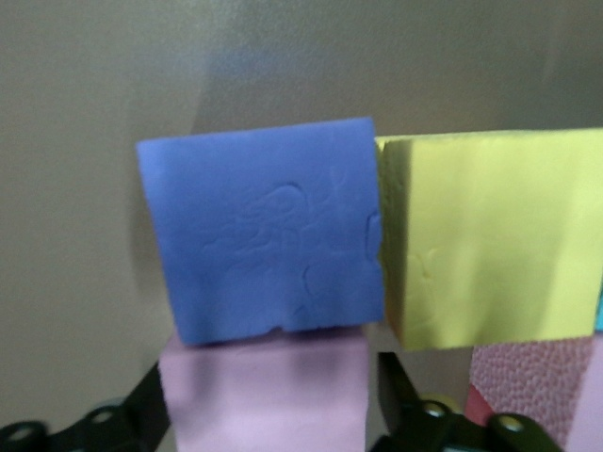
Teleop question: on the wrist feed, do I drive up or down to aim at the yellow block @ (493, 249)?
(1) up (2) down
1
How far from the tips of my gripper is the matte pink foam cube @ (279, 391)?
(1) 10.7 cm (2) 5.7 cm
2
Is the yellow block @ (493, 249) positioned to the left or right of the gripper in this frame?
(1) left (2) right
2
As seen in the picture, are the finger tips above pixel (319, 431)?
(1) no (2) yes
2
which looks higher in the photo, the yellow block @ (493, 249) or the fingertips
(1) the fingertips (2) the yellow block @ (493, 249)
2
